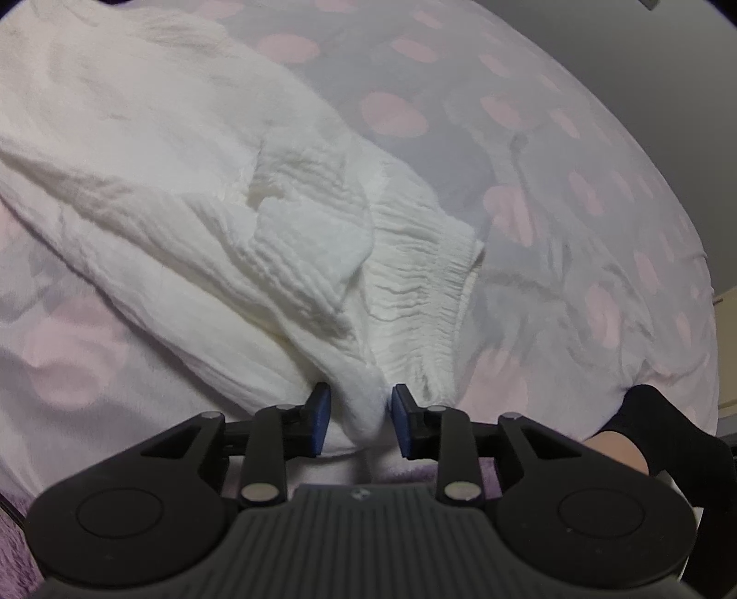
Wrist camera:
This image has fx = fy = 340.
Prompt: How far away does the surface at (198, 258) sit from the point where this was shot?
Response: The scene depth at the surface at (198, 258) is 0.135m.

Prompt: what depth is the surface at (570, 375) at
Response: Looking through the camera, the surface at (570, 375) is about 0.263m away.

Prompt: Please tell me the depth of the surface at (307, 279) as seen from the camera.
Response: The surface at (307, 279) has a depth from the camera of 0.131m.

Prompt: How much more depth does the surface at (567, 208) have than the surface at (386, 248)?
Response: Relative to the surface at (386, 248), the surface at (567, 208) is further back by 0.170m.

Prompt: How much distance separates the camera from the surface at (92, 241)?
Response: The camera sees the surface at (92, 241) at a depth of 0.143m.

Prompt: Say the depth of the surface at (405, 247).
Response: Along the camera's viewing axis, the surface at (405, 247) is 0.177m out.

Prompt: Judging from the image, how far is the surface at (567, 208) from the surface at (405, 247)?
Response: Measured in 3D, the distance from the surface at (567, 208) to the surface at (405, 247) is 0.291m.

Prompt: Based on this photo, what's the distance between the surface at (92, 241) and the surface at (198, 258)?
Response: From the surface at (92, 241) to the surface at (198, 258) it is 0.079m.

